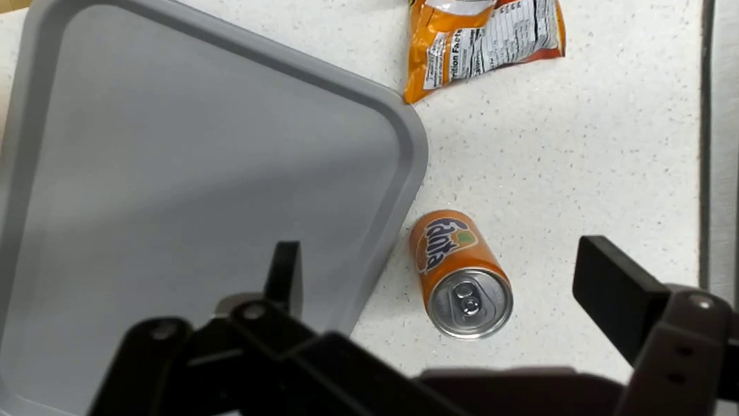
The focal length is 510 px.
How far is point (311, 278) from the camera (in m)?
0.432
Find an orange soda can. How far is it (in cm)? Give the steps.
Pixel: (460, 273)
Edge pixels: (420, 283), (498, 264)
Size in the image = sqrt((498 - 420)^2 + (283 - 264)^2) = 80 px
True size ≈ 5.1 cm
Depth = focal length * true size / size in the image = 510 * 5.1 / 80 = 32.5 cm
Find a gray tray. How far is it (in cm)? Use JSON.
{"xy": [206, 130], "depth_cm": 39.3}
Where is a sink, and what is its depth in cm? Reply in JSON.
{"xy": [730, 95], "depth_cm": 37.6}
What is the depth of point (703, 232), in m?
0.415
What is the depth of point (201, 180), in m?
0.406
